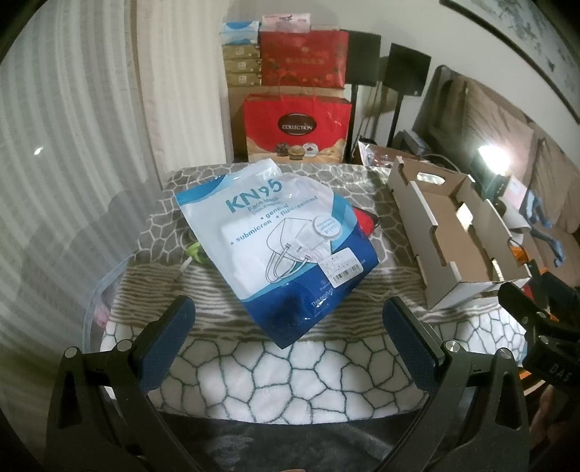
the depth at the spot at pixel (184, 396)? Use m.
0.151
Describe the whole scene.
A table with a grey-and-white stone-patterned cover holds a large blue-and-white KN95 packet and an open cardboard box. Behind it are stacked boxes, red bags and dark upright panels, with a pale curtain on the left and a bright lamp and cushions on the right. Dark gripper parts reach in from the bottom of the view.
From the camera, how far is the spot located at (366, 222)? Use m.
0.255
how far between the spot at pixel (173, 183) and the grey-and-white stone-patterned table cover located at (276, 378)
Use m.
0.363
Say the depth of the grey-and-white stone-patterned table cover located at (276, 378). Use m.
0.171
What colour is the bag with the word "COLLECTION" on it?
Red
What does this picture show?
A blue-and-white KN95 packet lies on a table with a stone-patterned cover, with an open cardboard box to its right and gripper fingers in the foreground.
